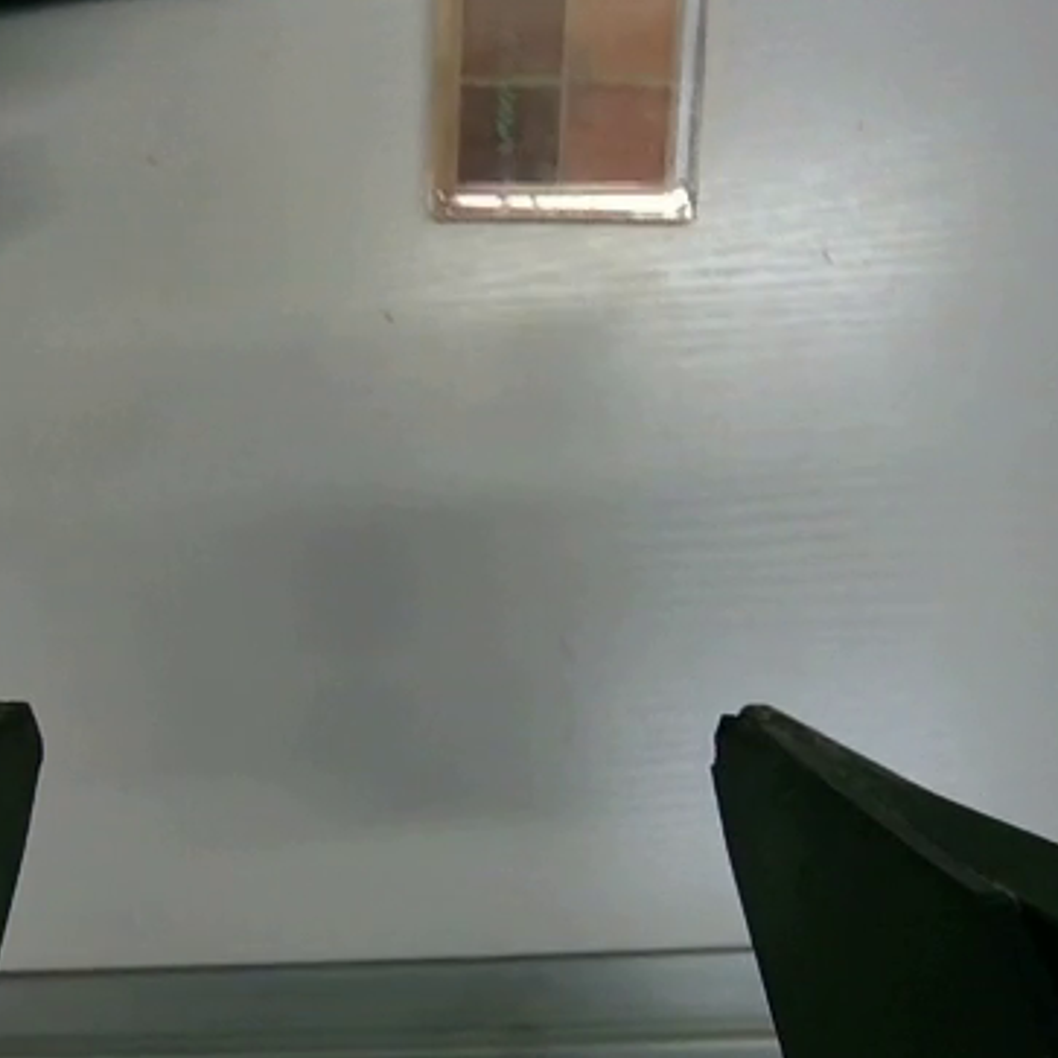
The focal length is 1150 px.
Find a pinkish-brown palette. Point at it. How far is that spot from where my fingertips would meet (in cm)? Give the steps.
Where the fingertips would meet: at (372, 720), depth ≈ 14.9 cm
Pinkish-brown palette: at (566, 80), depth ≈ 28.9 cm
Forward = object depth - fingertip depth = 28.9 - 14.9 = 14.0 cm
Right of the fingertips ≈ 4.6 cm
Down from the fingertips ≈ -14.1 cm
Total distance = √(forward² + right² + down²) = √(14.0² + 4.6² + (-14.1)²) = 20.4 cm
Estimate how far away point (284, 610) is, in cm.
33.0
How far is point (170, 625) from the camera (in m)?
0.335
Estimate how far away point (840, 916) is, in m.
0.108
